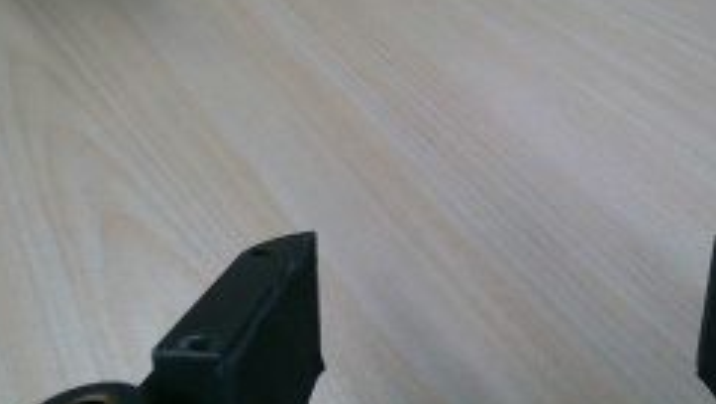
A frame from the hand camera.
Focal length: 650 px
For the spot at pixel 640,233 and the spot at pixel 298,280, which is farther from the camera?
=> the spot at pixel 640,233
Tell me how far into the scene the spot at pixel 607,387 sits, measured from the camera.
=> 123mm
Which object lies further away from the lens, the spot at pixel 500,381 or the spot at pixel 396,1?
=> the spot at pixel 396,1
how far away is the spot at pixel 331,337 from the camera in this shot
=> 145mm
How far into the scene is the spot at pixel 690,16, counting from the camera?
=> 170mm
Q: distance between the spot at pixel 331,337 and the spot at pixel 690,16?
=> 130mm
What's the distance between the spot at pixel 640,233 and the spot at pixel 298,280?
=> 86mm
